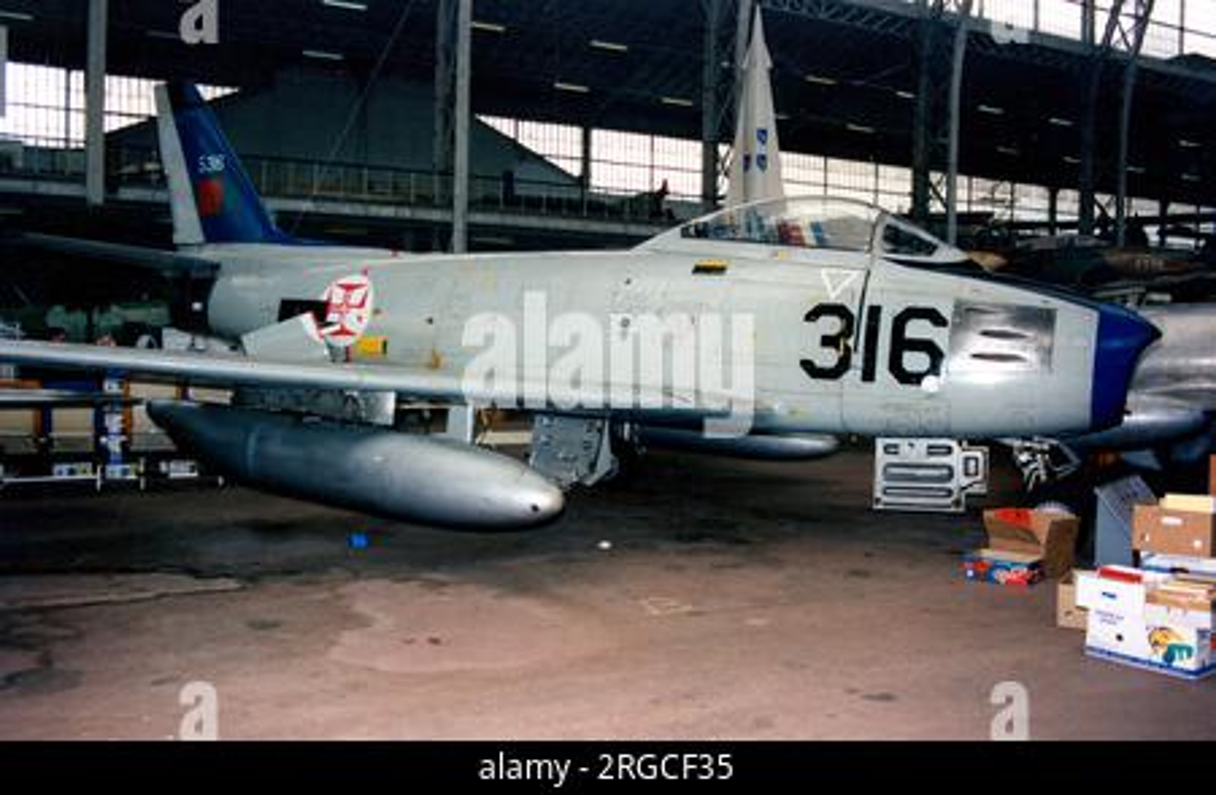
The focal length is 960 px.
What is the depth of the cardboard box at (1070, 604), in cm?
556.8
